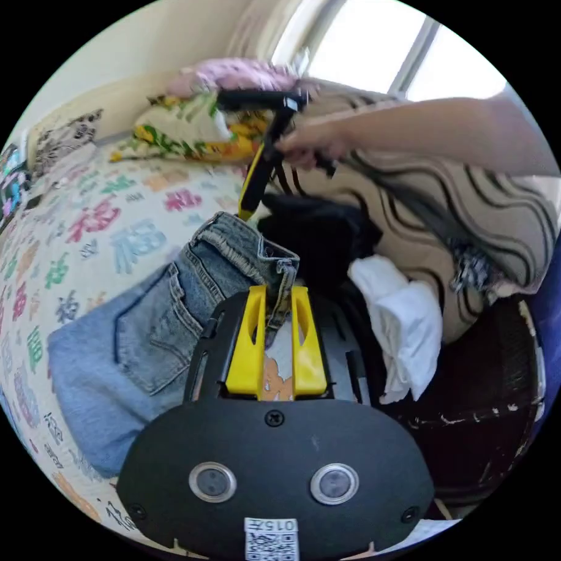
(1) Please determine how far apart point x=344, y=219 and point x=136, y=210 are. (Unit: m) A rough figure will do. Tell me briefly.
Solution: Measured in 3D, the distance from point x=344, y=219 to point x=136, y=210 is 0.62 m.
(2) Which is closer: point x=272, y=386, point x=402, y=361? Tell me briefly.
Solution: Of point x=272, y=386 and point x=402, y=361, the camera is closer to point x=402, y=361.
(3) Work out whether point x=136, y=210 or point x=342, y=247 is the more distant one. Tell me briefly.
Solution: Comparing point x=342, y=247 and point x=136, y=210, the more distant object is point x=136, y=210.
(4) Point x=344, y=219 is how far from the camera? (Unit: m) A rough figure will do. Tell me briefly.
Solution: Point x=344, y=219 is at a depth of 0.36 m.
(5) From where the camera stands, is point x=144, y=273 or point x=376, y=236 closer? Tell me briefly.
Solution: In the depth comparison of point x=144, y=273 and point x=376, y=236, the closer one is point x=144, y=273.
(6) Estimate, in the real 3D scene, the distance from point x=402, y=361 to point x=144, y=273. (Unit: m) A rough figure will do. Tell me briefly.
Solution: As the crow flies, point x=402, y=361 to point x=144, y=273 is 0.55 m.
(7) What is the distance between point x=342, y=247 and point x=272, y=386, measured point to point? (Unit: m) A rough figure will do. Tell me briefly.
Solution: A string stretched from point x=342, y=247 to point x=272, y=386 would measure 0.31 m.
